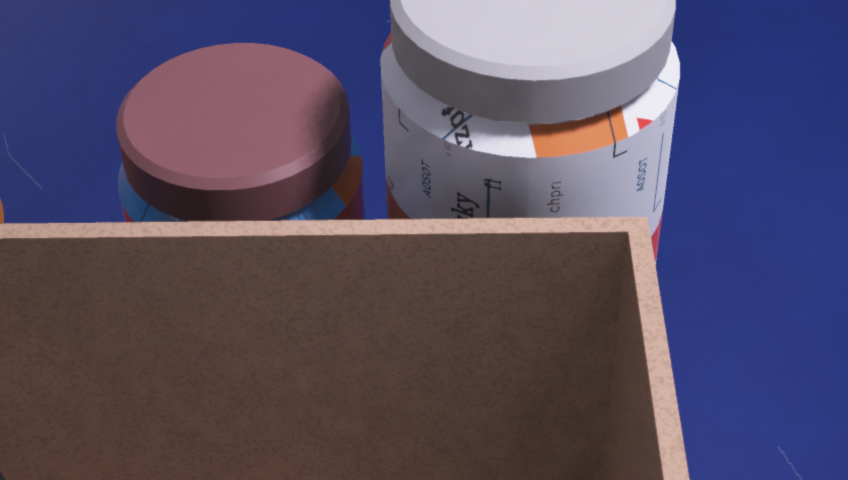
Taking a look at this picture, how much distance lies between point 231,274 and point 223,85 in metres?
0.07

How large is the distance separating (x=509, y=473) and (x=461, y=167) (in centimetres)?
8.3

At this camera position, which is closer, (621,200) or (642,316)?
(642,316)

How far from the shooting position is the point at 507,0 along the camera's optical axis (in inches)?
12.41

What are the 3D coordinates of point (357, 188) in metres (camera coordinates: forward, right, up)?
(0.367, -0.016, 0.013)

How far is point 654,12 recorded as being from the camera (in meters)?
0.31

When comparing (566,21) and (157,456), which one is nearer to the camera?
(566,21)

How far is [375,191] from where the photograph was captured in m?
0.49

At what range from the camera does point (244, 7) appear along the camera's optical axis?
0.57m

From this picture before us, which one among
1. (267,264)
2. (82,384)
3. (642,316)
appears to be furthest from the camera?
(82,384)

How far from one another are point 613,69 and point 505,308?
0.183ft

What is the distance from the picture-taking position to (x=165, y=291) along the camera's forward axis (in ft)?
1.03

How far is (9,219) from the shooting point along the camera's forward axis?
486mm

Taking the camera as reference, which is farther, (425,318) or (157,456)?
(157,456)

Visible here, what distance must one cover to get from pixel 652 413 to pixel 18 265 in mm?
134

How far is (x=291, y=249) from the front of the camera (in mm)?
305

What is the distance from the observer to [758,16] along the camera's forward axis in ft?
1.84

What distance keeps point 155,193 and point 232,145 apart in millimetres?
21

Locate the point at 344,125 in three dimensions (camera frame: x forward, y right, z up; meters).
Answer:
(0.356, -0.019, 0.027)

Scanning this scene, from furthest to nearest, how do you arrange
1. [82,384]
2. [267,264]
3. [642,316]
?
1. [82,384]
2. [267,264]
3. [642,316]

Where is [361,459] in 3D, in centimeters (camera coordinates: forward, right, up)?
(35.3, -1.5, -5.2)

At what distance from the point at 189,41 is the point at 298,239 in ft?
0.89

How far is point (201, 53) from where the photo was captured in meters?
0.38
